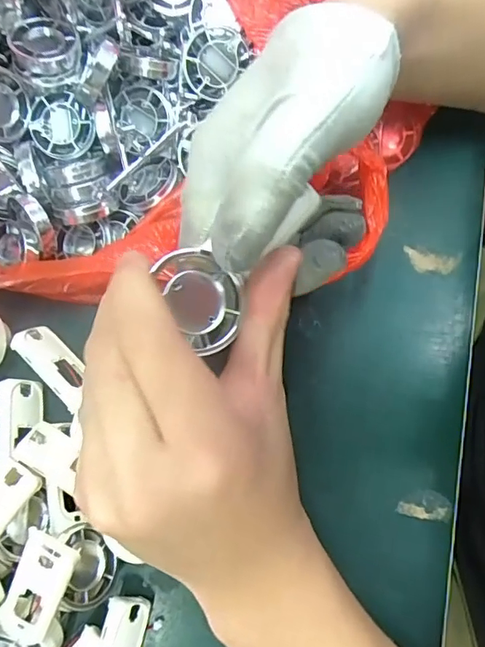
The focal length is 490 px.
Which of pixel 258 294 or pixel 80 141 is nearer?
pixel 258 294

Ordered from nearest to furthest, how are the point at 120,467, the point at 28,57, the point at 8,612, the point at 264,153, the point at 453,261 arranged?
the point at 120,467, the point at 264,153, the point at 8,612, the point at 28,57, the point at 453,261

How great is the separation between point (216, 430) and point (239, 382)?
0.04 metres

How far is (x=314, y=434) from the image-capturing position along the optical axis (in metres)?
0.29

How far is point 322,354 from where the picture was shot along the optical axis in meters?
0.30

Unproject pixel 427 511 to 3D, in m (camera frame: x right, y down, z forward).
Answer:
(0.106, 0.107, 0.277)

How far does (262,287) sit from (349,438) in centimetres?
15.5

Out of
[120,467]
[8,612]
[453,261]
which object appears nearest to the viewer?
[120,467]

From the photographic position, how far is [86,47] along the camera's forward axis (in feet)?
0.95

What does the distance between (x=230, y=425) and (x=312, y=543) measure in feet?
0.27

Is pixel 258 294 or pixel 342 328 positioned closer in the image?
pixel 258 294

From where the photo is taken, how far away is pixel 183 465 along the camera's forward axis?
13.7 centimetres

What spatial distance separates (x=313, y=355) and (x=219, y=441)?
0.17 meters

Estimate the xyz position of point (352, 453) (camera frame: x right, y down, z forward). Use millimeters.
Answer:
(66, 78, 292)

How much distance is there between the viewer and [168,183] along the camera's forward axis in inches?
11.19

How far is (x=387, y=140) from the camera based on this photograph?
0.997ft

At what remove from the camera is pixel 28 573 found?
0.716ft

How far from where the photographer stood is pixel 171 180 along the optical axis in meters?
0.28

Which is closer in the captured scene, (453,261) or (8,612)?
(8,612)

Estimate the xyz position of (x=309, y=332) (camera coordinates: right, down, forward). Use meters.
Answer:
(0.041, 0.006, 0.296)

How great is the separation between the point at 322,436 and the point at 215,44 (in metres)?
0.23

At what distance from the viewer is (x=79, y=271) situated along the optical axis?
0.26 meters

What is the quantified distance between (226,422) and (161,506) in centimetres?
3.0
